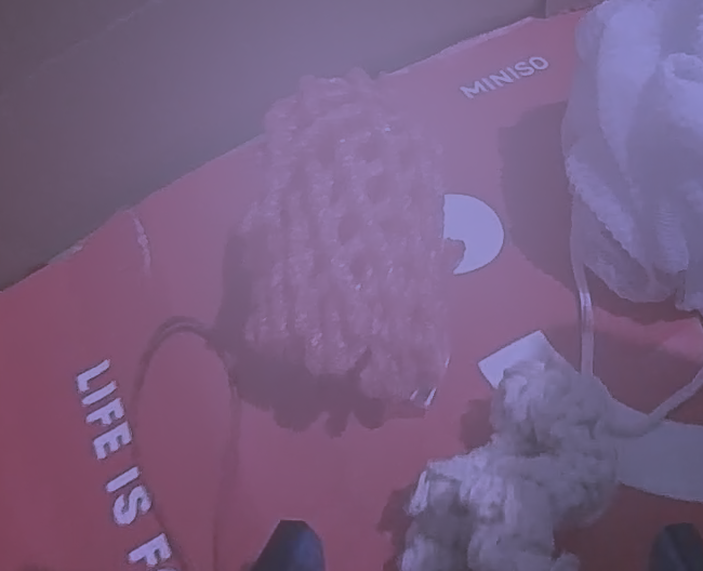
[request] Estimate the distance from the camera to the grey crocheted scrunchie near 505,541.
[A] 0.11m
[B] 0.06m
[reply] [A]
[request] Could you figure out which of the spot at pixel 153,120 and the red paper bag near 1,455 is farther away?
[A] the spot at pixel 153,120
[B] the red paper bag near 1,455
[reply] [A]
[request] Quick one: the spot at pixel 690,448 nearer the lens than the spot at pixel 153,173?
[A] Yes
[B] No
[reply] [A]
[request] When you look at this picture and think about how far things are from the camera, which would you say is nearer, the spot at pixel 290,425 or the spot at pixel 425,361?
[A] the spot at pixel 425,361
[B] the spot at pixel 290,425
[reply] [A]
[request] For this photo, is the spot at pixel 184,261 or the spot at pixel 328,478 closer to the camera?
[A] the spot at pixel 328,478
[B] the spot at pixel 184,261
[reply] [A]
